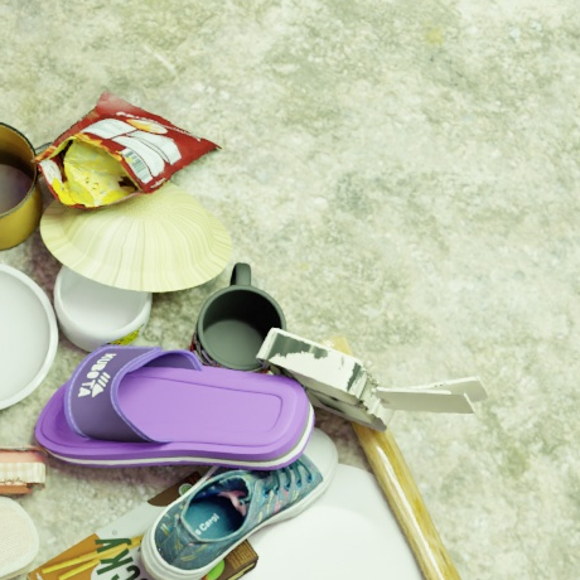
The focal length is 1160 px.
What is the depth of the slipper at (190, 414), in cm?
102.3
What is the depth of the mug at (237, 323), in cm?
109.9
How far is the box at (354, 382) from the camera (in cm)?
101.7
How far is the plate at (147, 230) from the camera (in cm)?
110.0
